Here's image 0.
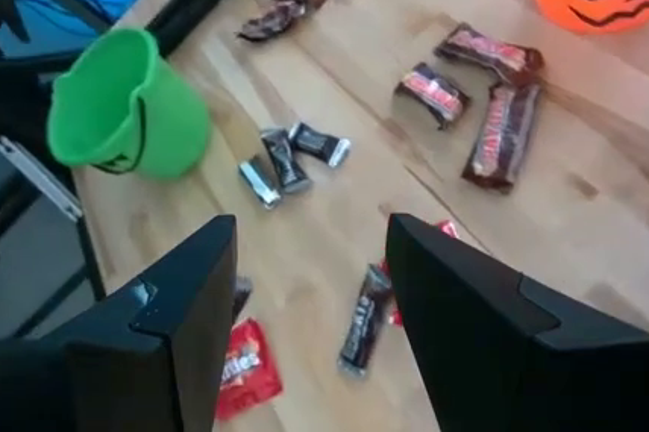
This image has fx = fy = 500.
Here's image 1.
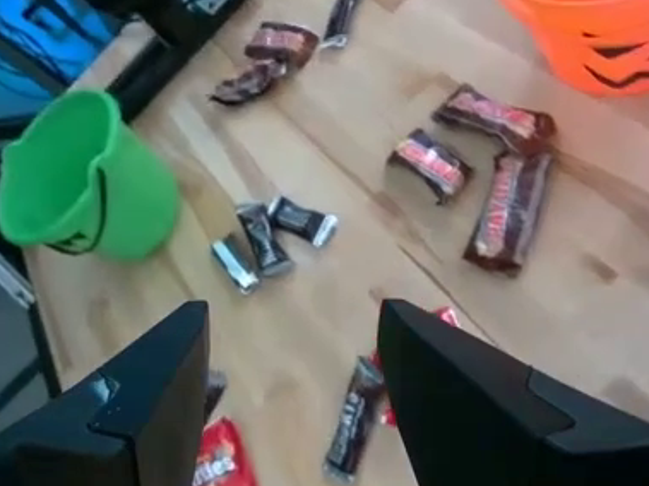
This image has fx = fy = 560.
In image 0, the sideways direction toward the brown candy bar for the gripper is right.
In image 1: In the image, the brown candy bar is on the right.
